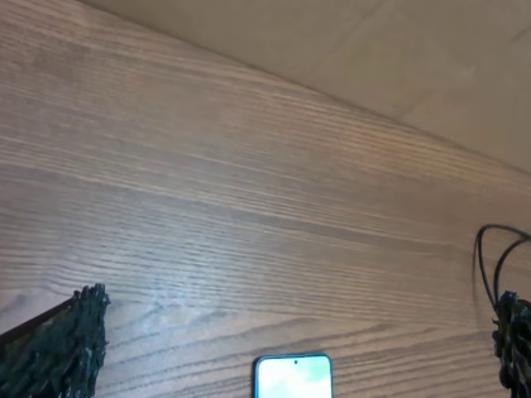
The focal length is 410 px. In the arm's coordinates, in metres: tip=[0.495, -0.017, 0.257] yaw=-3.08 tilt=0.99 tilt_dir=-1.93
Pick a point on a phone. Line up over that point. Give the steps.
Phone: at (295, 374)
Spot straight below the gripper: (113, 337)
Offset right in the picture ≈ 0.150 m
Offset up in the picture ≈ -0.027 m
Picture right, in the arm's axes = (cos(yaw), sin(yaw)) = (cos(-3.08), sin(-3.08)) = (-0.998, -0.062)
Picture up, in the arm's axes = (-sin(yaw), cos(yaw)) = (0.062, -0.998)
Move = offset right * picture right + offset up * picture up = 0.150 * (-0.998, -0.062) + (-0.027) * (0.062, -0.998) = (-0.151, 0.018) m
Goal = tip + move = (0.495, -0.017) + (-0.151, 0.018) = (0.344, 0.001) m
Length of the move = sqrt((-0.151)^2 + 0.018^2) = 0.152 m
Lined up to begin with (within 0.02 m)? 0.152 >= 0.02, so no
